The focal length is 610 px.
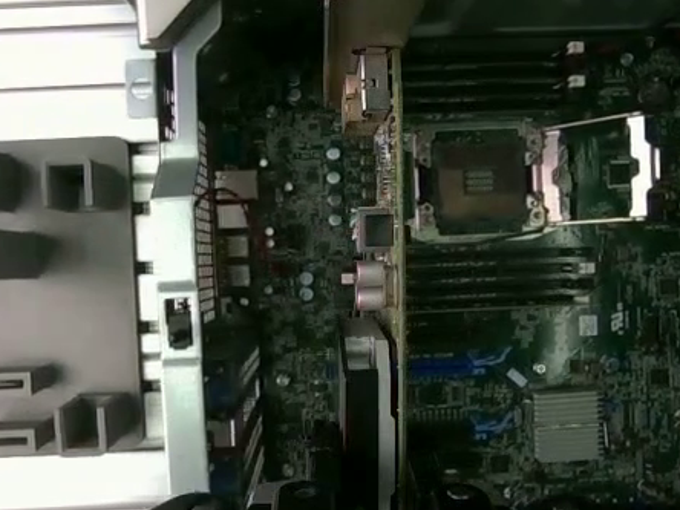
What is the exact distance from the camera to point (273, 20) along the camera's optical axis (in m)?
0.344

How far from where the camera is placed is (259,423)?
359 mm

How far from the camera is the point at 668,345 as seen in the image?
0.387 meters

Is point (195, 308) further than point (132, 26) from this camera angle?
No

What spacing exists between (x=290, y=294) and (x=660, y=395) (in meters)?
0.249

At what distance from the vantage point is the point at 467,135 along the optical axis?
38.4 cm

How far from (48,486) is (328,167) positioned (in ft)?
0.940

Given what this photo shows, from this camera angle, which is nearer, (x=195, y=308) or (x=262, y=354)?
(x=195, y=308)

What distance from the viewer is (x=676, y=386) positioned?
0.387m

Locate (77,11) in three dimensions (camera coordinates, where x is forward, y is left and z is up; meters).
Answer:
(0.402, 0.175, 0.162)

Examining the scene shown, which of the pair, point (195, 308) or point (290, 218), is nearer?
point (195, 308)

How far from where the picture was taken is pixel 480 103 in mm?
384

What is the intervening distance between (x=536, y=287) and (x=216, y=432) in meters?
0.220

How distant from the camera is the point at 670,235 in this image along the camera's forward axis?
38.6 centimetres

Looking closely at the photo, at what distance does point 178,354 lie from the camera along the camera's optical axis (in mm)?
234

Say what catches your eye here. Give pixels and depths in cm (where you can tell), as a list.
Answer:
- finned heat sink (564, 423): 38.2 cm
- processor socket (480, 176): 38.3 cm
- gpu (372, 247)

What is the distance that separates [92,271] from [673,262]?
14.93 inches

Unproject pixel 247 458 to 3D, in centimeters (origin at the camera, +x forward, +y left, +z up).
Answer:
(30.2, 4.7, -10.3)
